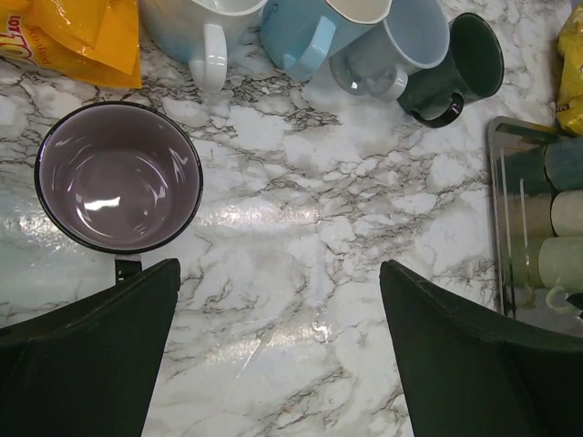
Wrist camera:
Question: Which half of the picture would contain the purple-grey mug at pixel column 118, row 170, right or left, after a flip that keeps the left and right edges where they are?
Answer: Left.

Question: Sliding the camera sideways to get the white mug at pixel column 193, row 31 out of the shot quickest, which way should it move, right or left?
Answer: Right.

Question: The gripper is over the light blue mug at pixel column 304, row 32 and must go to the white mug at pixel column 193, row 31. Which way across the image should it move, right or left?
Answer: Left.

Question: For an observer opposite the camera and looking at it, does the purple-grey mug at pixel column 118, row 170 appear to the right of the dark green mug at pixel column 450, row 81?
Answer: Yes.

Question: Claim one: the dark green mug at pixel column 450, row 81 sits left of the light blue mug at pixel column 304, row 32. Claim two: the dark green mug at pixel column 450, row 81 sits right of the light blue mug at pixel column 304, row 32. Which claim is false, the second claim or the first claim?
Answer: The first claim.

Question: If you read the image row by row starting at the bottom edge, which of the purple-grey mug at pixel column 118, row 170 or the white mug at pixel column 193, row 31 comes up first?
Answer: The purple-grey mug.

